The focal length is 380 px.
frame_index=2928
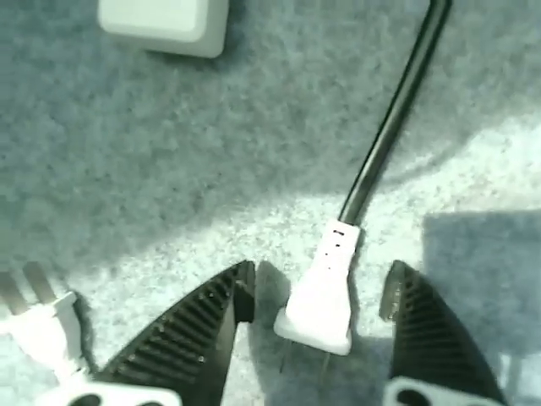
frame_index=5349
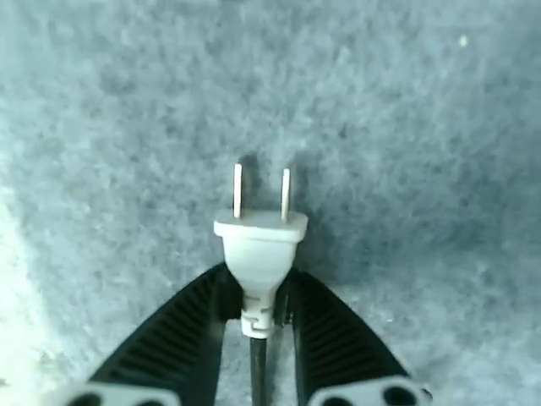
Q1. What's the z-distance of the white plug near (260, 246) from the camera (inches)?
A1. Roughly 4.2 in from the viewpoint.

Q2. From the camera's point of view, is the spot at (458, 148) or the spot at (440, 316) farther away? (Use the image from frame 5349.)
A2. The spot at (440, 316) lies farther out.

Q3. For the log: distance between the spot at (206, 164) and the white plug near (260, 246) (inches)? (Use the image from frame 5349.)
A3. It's about 1.1 in.

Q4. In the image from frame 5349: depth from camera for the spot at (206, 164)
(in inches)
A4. I'd say 4.2 in.

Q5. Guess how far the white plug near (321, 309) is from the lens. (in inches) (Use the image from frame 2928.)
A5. Roughly 4.8 in from the viewpoint.

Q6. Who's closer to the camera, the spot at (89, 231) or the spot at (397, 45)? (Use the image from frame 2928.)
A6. The spot at (397, 45) is closer to the camera.

